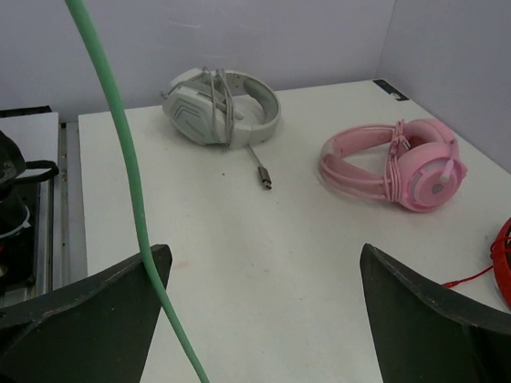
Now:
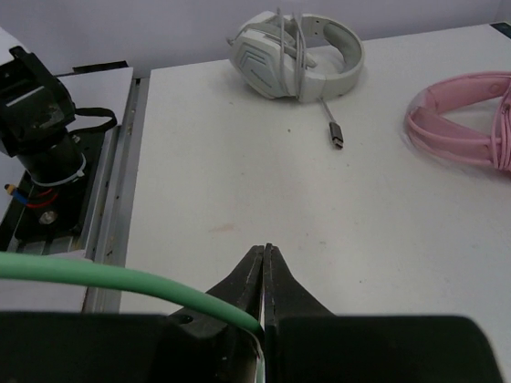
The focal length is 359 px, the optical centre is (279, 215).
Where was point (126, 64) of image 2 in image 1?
[49, 109]
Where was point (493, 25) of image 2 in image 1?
[374, 81]
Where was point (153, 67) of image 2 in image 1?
[80, 113]
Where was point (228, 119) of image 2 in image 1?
[166, 164]
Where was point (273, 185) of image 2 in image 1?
[217, 224]
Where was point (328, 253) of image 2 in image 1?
[271, 279]
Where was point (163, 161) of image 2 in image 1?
[109, 207]
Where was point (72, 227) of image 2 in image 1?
[26, 278]
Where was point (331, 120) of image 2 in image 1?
[259, 164]
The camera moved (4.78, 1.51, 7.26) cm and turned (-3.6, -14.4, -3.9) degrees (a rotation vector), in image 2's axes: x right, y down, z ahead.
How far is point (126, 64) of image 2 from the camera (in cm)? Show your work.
Match in image 1: (49, 109)
Lens distortion: small
Without the rotation = (49, 109) rotated by (3.6, 14.4, 3.9) degrees = (165, 86)
Shift in x = 165 - 126 = 39 px
Pixels from centre = 165 - 279 = -114 px
Depth = (focal length × move right - pixels from centre × move ahead) / shift = (359 × 4.78 - (-114) × 7.26) / 39 = (1716.02 - (-827.64)) / 39 = 2543.66 / 39 = 65.2 cm
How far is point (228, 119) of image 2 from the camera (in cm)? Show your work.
Match in image 1: (166, 164)
Lens distortion: small
Without the rotation = (166, 164) rotated by (3.6, 14.4, 3.9) degrees = (263, 139)
Shift in x = 263 - 228 = 35 px
Pixels from centre = 263 - 279 = -16 px
Depth = (focal length × move right - pixels from centre × move ahead) / shift = (359 × 4.78 - (-16) × 7.26) / 35 = (1716.02 - (-116.16)) / 35 = 1832.18 / 35 = 52.3 cm
